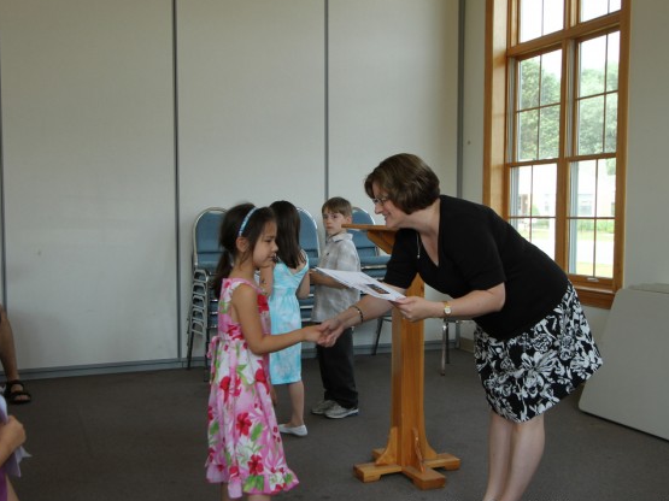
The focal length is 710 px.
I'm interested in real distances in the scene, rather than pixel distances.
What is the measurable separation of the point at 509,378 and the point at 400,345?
0.88m

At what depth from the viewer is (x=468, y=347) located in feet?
20.4

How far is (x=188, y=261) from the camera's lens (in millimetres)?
5550

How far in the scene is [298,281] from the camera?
3.82 m

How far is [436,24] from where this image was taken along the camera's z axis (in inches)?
247

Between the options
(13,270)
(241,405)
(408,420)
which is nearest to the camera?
(241,405)

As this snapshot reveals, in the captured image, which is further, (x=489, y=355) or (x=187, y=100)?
(x=187, y=100)

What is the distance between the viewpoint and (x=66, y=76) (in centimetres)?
518

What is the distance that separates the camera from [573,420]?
4.10 m

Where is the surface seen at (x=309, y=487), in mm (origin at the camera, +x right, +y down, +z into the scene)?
(-110, 1029, 3092)

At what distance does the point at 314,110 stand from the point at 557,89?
6.36ft

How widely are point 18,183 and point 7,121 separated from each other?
44 cm

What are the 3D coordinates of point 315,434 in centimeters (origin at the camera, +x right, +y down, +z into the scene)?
(-10, 99, 384)

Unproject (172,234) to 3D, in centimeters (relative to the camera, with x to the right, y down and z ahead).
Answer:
(-124, -12, 549)

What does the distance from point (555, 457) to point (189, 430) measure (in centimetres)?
194

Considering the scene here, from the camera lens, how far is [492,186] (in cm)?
603

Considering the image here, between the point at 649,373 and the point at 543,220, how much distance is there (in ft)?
6.49

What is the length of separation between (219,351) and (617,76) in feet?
12.1

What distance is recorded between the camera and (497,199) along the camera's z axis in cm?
605

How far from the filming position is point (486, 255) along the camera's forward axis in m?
2.21

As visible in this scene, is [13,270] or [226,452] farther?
[13,270]

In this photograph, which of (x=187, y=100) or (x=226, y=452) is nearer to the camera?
(x=226, y=452)

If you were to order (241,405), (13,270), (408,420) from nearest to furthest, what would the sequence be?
(241,405) < (408,420) < (13,270)
